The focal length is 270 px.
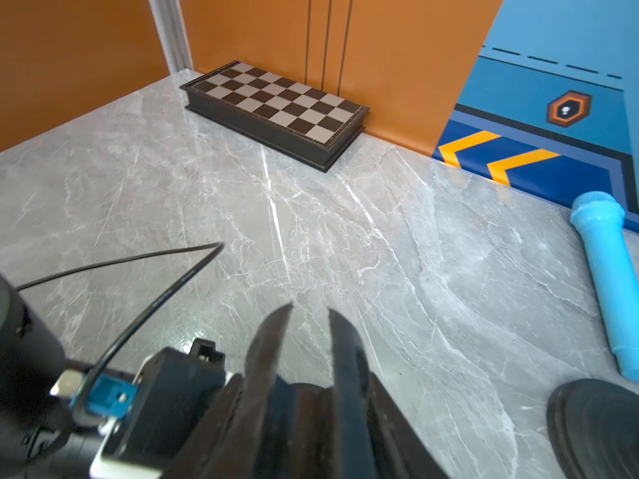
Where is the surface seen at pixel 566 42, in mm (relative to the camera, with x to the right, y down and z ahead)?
(305, -227, 346)

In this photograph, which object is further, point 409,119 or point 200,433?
point 409,119

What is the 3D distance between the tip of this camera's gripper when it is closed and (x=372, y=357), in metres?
0.189

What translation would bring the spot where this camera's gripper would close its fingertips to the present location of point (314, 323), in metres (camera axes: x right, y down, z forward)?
(-0.001, 0.032, 0.185)

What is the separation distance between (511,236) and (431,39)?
0.947 ft

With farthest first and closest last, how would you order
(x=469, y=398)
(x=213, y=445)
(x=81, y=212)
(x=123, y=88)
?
1. (x=123, y=88)
2. (x=81, y=212)
3. (x=469, y=398)
4. (x=213, y=445)

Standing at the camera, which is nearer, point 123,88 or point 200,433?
point 200,433

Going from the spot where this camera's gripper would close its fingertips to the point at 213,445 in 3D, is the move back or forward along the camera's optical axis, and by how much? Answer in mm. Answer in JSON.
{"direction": "back", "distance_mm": 34}

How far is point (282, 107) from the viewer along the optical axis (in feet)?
1.516

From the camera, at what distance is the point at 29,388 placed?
4.51 inches

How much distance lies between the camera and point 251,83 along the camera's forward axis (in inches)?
19.84

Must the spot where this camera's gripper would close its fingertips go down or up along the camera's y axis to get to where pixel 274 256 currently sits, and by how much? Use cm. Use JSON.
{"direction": "up", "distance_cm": 3.0}

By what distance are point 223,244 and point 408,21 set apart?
402 millimetres

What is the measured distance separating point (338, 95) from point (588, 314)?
47.4 cm

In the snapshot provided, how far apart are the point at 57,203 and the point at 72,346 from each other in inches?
8.06

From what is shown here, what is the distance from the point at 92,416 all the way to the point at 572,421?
1.145ft

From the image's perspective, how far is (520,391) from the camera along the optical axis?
0.868 ft

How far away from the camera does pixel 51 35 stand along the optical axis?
16.36 inches

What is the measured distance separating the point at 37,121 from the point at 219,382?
60.9 cm

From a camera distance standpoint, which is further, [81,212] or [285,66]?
[285,66]

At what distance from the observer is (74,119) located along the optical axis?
0.449 metres

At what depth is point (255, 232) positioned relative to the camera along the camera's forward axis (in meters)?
0.343

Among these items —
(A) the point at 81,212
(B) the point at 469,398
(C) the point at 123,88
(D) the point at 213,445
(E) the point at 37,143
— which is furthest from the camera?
(C) the point at 123,88

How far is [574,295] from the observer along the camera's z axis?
1.101ft

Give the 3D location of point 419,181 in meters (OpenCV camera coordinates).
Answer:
(0.159, -0.088, 0.438)

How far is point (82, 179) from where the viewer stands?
0.368 meters

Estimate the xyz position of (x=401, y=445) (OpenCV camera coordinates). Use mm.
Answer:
(19, 45, 65)
